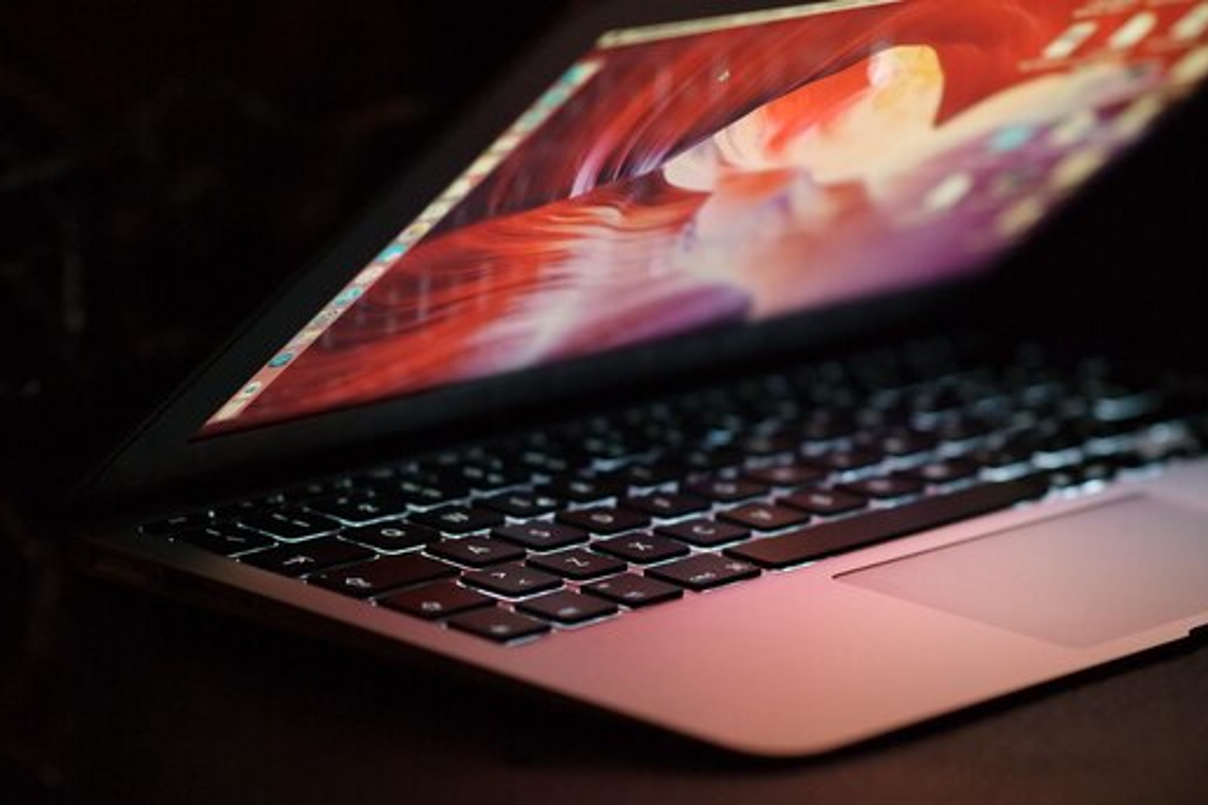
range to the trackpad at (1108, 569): 713mm
